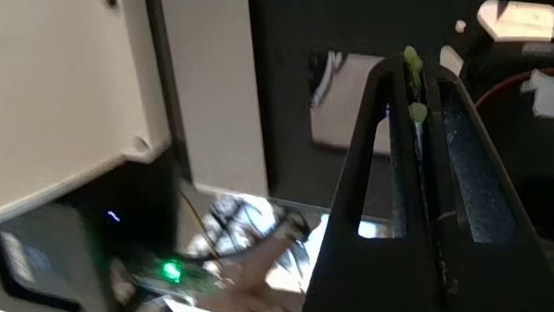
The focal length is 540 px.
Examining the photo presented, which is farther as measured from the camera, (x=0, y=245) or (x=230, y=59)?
(x=0, y=245)

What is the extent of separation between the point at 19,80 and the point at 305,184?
0.163 meters

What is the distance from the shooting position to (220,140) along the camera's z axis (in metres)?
0.341

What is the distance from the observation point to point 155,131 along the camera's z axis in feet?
1.151

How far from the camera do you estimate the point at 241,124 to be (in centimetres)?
32.6

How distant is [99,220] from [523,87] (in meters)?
0.293

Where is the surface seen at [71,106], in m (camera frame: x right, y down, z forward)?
(-0.112, -0.028, 0.321)

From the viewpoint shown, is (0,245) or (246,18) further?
(0,245)

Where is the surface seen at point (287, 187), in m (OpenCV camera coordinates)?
(0.008, 0.019, 0.344)

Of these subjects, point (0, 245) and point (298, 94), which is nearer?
point (298, 94)

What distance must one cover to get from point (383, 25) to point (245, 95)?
9.2 centimetres

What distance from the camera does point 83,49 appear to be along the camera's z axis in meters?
0.313

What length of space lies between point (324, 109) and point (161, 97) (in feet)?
0.347

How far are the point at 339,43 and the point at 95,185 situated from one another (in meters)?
0.199

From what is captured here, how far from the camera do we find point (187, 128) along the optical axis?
13.65 inches

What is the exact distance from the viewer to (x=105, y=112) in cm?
33.9

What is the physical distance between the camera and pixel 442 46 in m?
0.249

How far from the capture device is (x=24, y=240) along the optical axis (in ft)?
1.380

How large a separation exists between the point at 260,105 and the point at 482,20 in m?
0.134

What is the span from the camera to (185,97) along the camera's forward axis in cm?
33.1

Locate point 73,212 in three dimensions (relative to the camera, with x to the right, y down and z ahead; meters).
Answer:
(-0.128, 0.035, 0.377)
